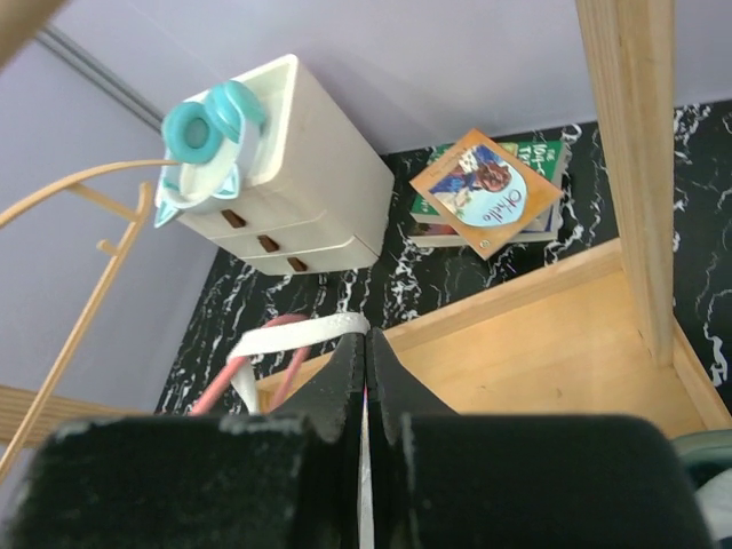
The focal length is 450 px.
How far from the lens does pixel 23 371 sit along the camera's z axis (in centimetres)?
73.1

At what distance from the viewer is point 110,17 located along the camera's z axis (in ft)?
2.247

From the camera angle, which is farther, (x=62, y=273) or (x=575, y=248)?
(x=62, y=273)

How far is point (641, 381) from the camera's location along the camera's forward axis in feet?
1.571

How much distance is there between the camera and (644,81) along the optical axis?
0.562 ft

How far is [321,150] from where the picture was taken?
63.7 cm

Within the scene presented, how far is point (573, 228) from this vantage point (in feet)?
1.962

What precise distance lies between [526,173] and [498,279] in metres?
0.149

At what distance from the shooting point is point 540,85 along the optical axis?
0.620 metres

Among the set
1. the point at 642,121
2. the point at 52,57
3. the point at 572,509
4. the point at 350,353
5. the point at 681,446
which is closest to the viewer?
the point at 572,509

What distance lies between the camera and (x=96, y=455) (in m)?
0.033

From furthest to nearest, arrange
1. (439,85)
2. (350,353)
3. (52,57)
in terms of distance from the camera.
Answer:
1. (52,57)
2. (439,85)
3. (350,353)

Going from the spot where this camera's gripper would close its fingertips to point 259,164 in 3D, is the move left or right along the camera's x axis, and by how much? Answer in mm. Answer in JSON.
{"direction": "left", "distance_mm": 145}

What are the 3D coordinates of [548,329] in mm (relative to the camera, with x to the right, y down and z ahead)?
(220, 63, 553)

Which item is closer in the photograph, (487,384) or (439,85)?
(487,384)

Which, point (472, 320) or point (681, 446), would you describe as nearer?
point (681, 446)

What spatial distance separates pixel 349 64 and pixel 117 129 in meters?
0.485

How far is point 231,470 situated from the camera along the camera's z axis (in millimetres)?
32

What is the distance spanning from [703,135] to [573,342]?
315mm

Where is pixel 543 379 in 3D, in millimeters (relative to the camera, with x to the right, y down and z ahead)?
(206, 119, 531)

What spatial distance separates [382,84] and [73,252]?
60.9 centimetres

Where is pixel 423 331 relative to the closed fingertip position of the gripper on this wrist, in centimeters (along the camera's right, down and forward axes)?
(7.4, 5.0, 45.7)

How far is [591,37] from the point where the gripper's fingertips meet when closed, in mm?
158

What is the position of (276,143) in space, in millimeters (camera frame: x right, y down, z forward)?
(-123, -177, 581)

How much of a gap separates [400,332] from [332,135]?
0.305 meters

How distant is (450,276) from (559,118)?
288 millimetres

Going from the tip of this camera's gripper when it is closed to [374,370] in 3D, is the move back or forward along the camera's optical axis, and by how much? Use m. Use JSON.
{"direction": "back", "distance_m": 0.045}
